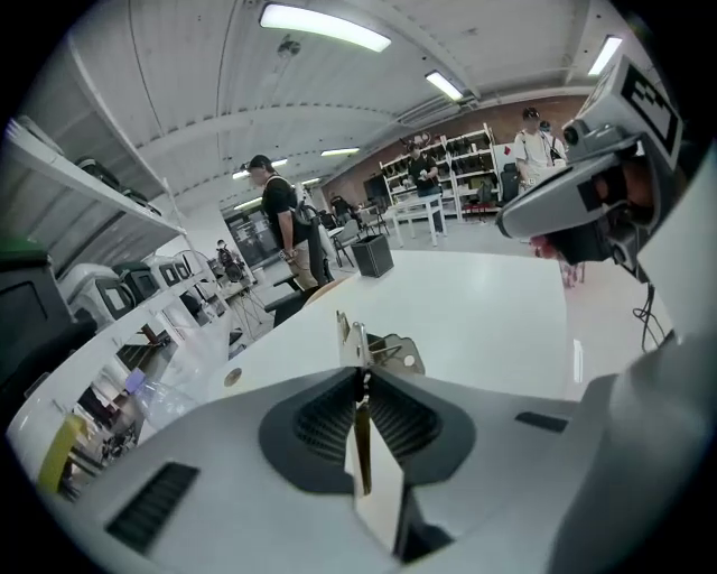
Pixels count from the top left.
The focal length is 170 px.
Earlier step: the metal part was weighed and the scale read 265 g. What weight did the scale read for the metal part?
265 g
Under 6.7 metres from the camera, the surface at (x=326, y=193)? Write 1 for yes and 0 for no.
1
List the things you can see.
I can see a white table, a dark open container, a metal bracket-like piece, gripper parts, shelves, chairs, ceiling lights and several people.
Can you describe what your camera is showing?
A fisheye view over a white table in a busy workshop-like room, with a gripper in the foreground and several people standing around in the background.
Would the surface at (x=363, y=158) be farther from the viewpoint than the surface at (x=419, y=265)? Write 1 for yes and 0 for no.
1
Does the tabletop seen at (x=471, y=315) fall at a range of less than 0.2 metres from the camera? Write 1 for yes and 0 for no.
0
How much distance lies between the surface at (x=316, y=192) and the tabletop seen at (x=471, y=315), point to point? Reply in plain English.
It comes to 5.84 metres.
